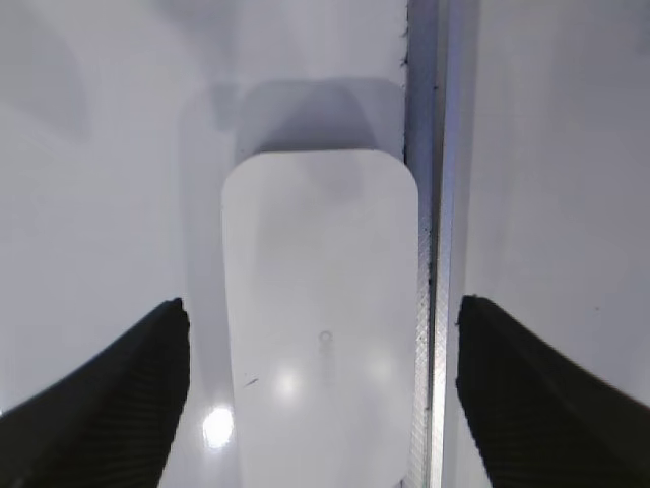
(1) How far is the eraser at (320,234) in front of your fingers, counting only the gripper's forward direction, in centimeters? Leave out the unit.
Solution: 4.7
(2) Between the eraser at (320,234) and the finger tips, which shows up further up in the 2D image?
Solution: the eraser at (320,234)
